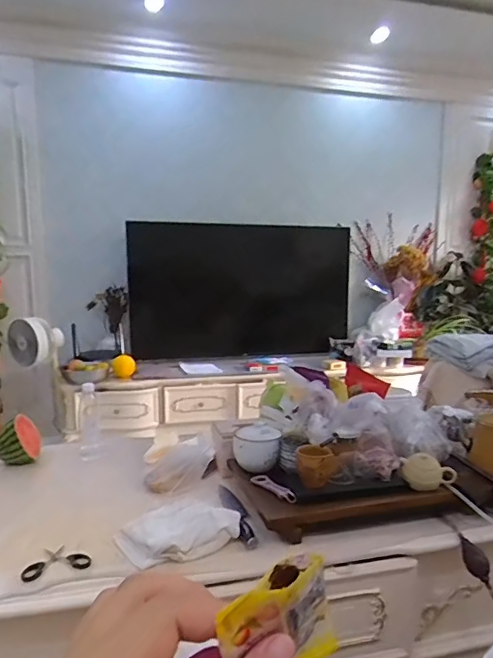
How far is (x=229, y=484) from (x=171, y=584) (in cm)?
110.3

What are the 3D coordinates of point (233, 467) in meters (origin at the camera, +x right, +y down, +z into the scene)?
(-0.033, 0.359, 1.250)

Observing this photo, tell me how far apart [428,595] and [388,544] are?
20.8cm

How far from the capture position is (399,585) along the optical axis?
108.5 cm

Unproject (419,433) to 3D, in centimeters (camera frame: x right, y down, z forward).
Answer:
(45.0, 27.3, 126.0)

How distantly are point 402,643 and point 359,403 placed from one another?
1.840ft

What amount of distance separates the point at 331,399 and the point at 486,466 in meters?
0.43

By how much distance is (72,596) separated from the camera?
854 mm

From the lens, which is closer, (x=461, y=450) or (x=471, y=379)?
(x=461, y=450)

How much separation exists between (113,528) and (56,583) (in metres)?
0.20

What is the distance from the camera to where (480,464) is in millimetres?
1254

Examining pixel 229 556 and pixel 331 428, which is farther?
pixel 331 428

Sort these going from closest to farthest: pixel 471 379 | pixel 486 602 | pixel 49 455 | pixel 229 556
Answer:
pixel 229 556, pixel 486 602, pixel 49 455, pixel 471 379

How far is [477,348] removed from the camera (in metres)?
2.28

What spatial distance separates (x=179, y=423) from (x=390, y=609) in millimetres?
1947

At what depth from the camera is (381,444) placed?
1.18 meters

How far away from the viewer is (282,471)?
1.18 m

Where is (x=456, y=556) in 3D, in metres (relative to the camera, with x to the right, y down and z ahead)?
(0.469, 0.511, 1.070)

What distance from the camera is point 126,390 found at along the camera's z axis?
2882 mm

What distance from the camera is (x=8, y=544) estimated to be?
3.429 ft

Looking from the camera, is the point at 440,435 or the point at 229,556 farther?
the point at 440,435

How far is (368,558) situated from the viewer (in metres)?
1.01

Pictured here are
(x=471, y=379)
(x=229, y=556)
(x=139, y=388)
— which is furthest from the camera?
(x=139, y=388)
